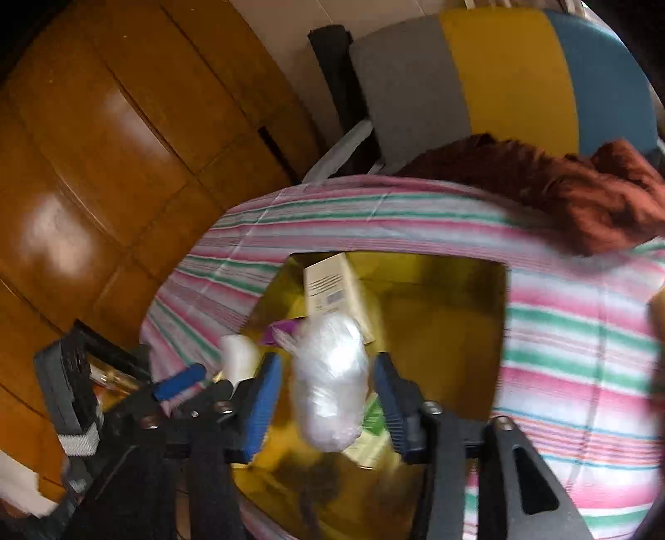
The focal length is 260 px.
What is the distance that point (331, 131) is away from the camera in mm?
1242

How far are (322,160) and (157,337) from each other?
69.2 cm

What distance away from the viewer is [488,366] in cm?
19.3

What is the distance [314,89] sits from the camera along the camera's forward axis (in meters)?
1.041

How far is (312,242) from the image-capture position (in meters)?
0.444

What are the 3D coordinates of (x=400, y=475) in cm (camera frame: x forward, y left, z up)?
(17.3, -6.5, -16.1)

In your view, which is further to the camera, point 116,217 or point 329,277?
point 116,217

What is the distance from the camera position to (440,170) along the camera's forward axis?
1.527ft

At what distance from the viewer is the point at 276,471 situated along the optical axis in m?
0.223

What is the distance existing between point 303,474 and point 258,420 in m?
0.193

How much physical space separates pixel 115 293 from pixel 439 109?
1.254 metres

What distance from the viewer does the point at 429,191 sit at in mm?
372

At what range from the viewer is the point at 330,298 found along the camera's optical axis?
266 mm

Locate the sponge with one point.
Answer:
(238, 357)

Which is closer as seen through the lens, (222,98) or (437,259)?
(437,259)

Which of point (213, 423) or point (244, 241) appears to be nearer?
point (213, 423)

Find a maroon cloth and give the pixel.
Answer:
(582,195)

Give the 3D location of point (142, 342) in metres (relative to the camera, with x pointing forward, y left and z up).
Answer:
(0.575, 0.521, -0.146)

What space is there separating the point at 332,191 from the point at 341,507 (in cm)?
54.6
